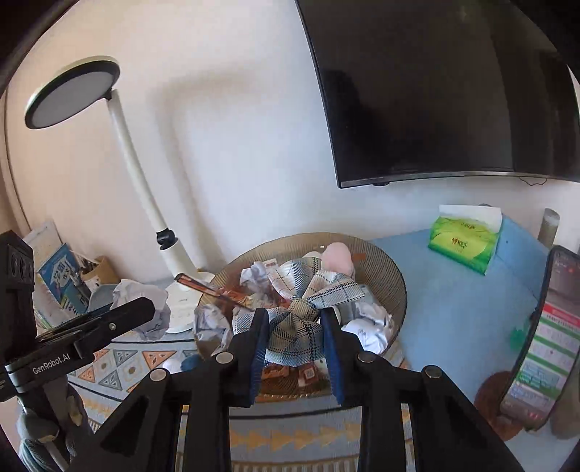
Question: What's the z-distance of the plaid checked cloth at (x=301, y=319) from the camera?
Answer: 0.134 meters

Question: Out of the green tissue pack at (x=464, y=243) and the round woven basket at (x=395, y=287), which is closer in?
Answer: the round woven basket

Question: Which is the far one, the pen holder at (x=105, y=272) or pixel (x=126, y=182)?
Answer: the pen holder at (x=105, y=272)

